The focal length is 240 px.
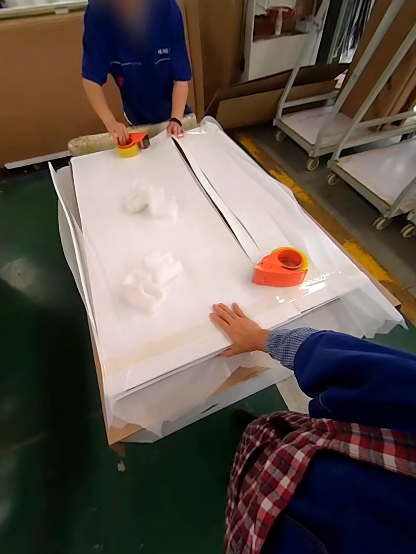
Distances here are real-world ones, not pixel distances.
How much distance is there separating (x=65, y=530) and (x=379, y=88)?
3469 mm

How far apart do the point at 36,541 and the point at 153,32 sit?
2306 mm

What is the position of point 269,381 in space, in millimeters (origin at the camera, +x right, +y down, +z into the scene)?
(288, 489, 1137)

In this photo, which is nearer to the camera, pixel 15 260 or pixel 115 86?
pixel 115 86

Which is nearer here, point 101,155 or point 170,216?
point 170,216

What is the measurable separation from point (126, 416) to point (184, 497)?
2.988 feet

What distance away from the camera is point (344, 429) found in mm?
253

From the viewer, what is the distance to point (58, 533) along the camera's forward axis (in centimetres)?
105.3

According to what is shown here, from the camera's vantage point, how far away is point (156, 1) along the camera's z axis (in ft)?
3.439

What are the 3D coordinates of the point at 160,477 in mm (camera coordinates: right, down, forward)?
(-229, 975, 1181)

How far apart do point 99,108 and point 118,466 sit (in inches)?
68.34

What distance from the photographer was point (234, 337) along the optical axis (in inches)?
24.83

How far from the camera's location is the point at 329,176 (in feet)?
8.008

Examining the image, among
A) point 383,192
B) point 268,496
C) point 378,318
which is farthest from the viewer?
point 383,192

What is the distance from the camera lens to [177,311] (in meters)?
0.703

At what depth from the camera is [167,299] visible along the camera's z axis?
713 mm

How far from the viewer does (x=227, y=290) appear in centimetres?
72.3

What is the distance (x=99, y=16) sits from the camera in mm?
1061

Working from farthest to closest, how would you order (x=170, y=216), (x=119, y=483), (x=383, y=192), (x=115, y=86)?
1. (x=383, y=192)
2. (x=115, y=86)
3. (x=119, y=483)
4. (x=170, y=216)

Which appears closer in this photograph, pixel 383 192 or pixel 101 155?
pixel 101 155

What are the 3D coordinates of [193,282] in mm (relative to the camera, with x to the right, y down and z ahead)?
(-43, 18, 735)

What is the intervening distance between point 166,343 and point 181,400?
0.146 meters

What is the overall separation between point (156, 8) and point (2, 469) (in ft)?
7.655
